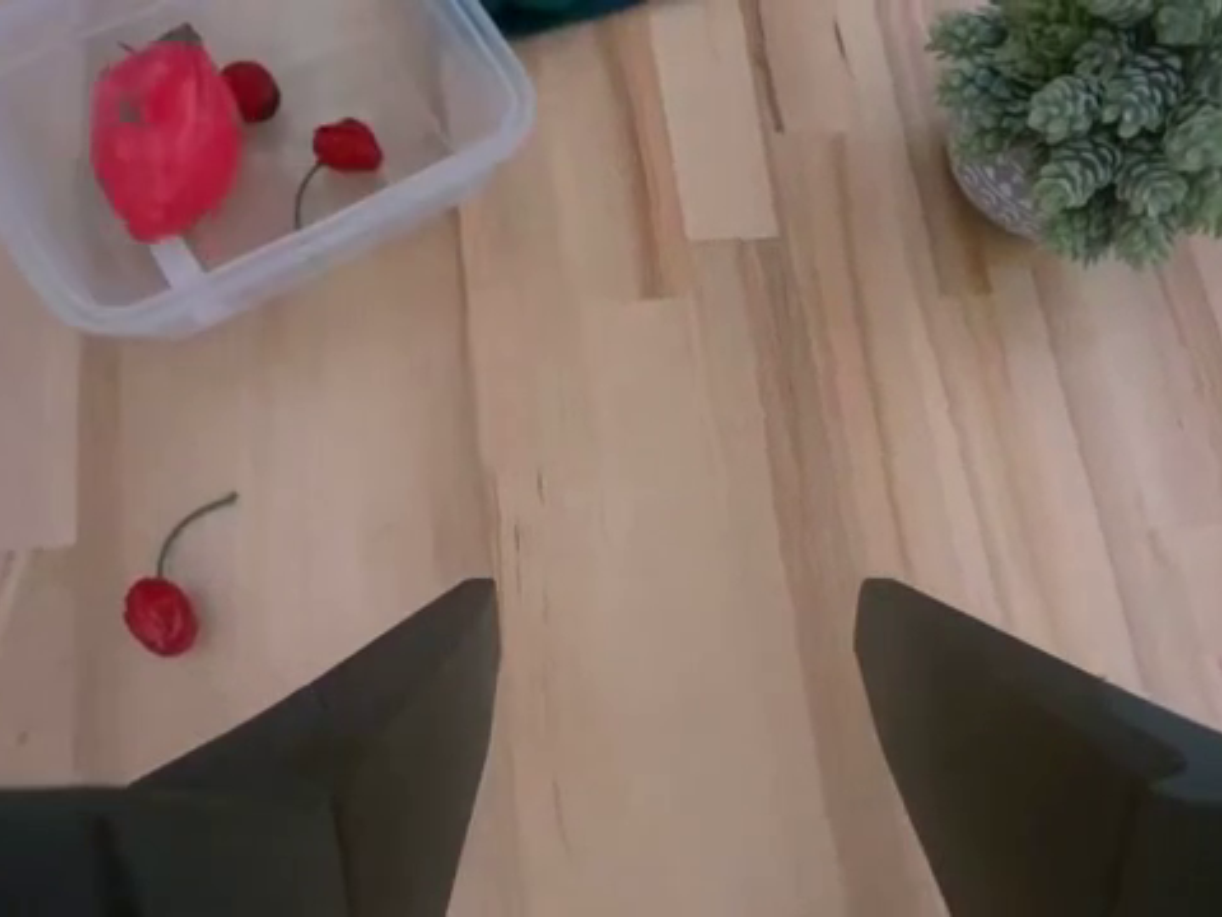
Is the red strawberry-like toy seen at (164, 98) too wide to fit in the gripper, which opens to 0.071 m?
no
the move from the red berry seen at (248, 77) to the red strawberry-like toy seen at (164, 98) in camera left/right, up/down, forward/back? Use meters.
left: 0.009 m / down: 0.027 m / back: 0.042 m
